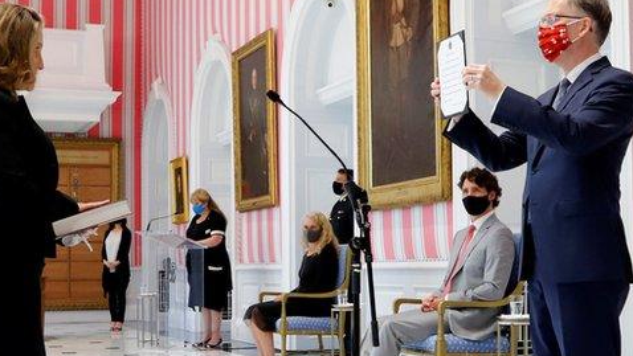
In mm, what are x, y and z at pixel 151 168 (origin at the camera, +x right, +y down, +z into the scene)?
(-2255, -130, 13964)

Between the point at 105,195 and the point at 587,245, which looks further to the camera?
the point at 105,195

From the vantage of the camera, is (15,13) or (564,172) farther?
(564,172)

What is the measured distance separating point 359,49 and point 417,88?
965mm

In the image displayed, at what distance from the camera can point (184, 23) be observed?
40.4ft

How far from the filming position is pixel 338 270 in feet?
22.5

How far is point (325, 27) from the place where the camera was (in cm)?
891

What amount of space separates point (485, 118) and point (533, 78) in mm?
399

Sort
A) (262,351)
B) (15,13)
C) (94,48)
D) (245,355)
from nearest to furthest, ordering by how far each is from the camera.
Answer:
1. (15,13)
2. (262,351)
3. (245,355)
4. (94,48)

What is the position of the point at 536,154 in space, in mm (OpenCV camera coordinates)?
(669, -70, 3224)

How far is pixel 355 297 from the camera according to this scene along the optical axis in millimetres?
3023

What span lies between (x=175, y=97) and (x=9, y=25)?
33.6 ft

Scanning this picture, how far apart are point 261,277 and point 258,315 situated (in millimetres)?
2913

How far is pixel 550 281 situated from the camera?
3.10 metres

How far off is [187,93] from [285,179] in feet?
11.2

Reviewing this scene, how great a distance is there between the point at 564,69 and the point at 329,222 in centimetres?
402

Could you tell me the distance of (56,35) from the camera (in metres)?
12.8

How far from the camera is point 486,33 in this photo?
6.58 metres

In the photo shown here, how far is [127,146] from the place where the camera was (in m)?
14.3

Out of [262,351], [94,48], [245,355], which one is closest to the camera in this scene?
[262,351]

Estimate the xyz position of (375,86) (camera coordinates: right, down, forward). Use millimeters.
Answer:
(416, -652, 7508)

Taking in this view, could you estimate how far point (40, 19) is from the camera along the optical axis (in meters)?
2.61

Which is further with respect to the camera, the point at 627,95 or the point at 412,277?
the point at 412,277
